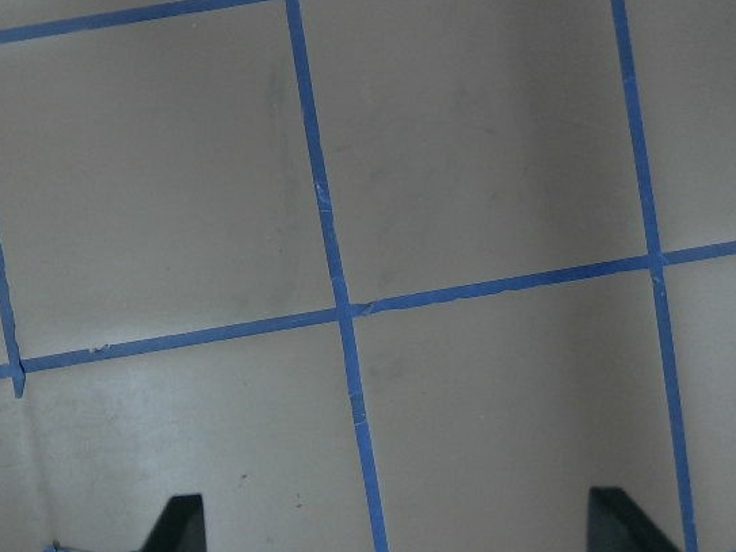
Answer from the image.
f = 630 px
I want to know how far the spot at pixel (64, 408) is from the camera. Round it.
About 46 cm
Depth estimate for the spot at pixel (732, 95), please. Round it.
About 48 cm
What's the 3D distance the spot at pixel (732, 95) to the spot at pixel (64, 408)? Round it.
About 55 cm
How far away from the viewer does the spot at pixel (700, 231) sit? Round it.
About 48 cm
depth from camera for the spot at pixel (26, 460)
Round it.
About 46 cm
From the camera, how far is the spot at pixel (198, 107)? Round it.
About 46 cm
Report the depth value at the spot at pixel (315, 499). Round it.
About 48 cm
